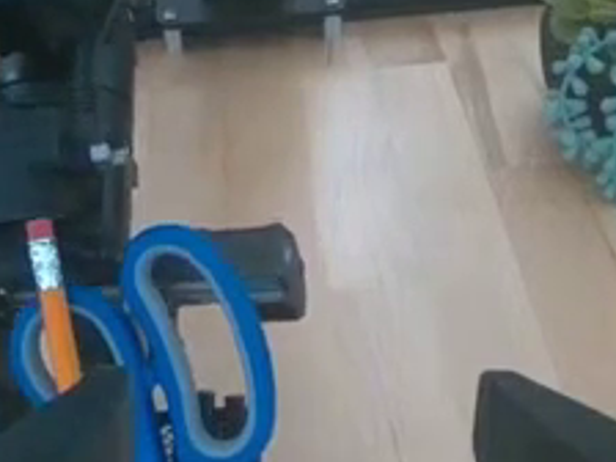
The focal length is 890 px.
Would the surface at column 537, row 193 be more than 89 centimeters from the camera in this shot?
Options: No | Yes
No
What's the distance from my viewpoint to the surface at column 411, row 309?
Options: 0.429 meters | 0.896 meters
0.429 meters
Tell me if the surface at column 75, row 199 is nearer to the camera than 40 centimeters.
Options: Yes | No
Yes
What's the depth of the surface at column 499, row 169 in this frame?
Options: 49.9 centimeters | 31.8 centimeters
49.9 centimeters
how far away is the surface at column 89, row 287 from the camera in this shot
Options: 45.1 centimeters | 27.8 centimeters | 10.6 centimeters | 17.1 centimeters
27.8 centimeters
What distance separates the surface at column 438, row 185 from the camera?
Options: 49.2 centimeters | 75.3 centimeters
49.2 centimeters
